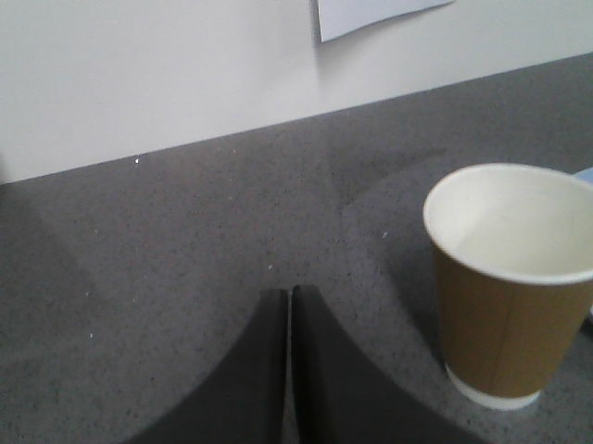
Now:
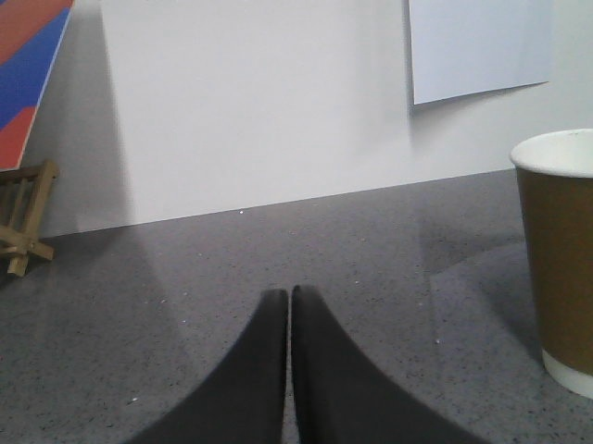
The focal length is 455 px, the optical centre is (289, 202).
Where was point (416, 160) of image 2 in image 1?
[322, 91]
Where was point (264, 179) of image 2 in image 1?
[159, 122]
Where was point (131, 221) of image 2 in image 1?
[7, 178]
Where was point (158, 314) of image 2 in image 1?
[61, 325]
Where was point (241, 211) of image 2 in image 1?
[136, 159]
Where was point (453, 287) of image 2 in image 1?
[363, 269]
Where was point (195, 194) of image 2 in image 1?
[79, 143]
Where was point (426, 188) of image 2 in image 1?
[333, 123]
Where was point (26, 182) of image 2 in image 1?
out of view
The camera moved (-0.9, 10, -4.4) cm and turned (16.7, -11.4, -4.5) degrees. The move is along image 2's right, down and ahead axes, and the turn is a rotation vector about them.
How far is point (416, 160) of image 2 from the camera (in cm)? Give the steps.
Match in image 1: (322, 91)
Lens distortion: small
With the camera's turn undone = (322, 91) rotated by (-16.7, 11.4, 4.5) degrees = (418, 231)
Parallax in y = 231 − 160 = 71 px
Pixels from centre = 231 − 202 = 29 px
Depth = (focal length × move down − pixels from centre × move ahead) ÷ parallax = (455 × 10 − 29 × (-4.4)) ÷ 71 = (4550 − (-127.6)) ÷ 71 = 4677.6 ÷ 71 = 65.9 cm
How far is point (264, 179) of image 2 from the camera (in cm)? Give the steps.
Match in image 1: (159, 122)
Lens distortion: small
With the camera's turn undone = (159, 122) rotated by (-16.7, 11.4, 4.5) degrees = (255, 250)
Parallax in y = 250 − 179 = 71 px
Pixels from centre = 250 − 202 = 48 px
Depth = (focal length × move down − pixels from centre × move ahead) ÷ parallax = (455 × 10 − 48 × (-4.4)) ÷ 71 = (4550 − (-211.2)) ÷ 71 = 4761.2 ÷ 71 = 67.1 cm
